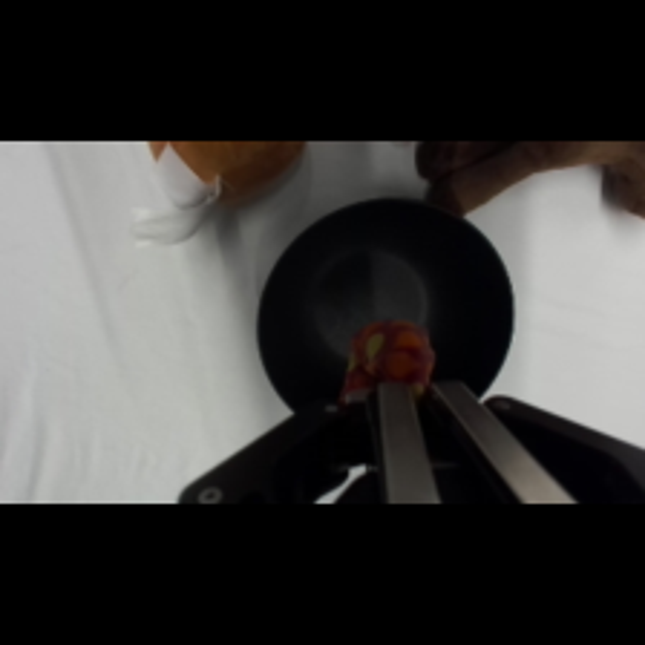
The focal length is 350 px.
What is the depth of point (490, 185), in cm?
23.9
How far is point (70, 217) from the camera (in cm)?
25.8
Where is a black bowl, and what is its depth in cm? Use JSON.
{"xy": [367, 263], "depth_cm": 27.6}
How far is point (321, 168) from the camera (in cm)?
25.8
